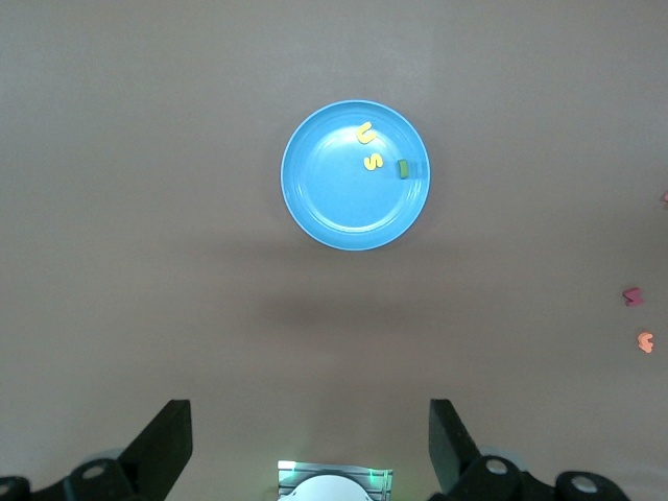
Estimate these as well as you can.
Using the camera on the wrist, should the hand be nudged up or down to point right at the blue plate at pixel x=353, y=208?
up

how far is the blue plate at pixel x=353, y=208 in front of gripper along the direction its pointing
Give it in centimeters. Just the number.
40.6

Q: lateral offset of the blue plate at pixel x=353, y=208 from the end effector's fingertips. Give it in centimeters.
3.2 right

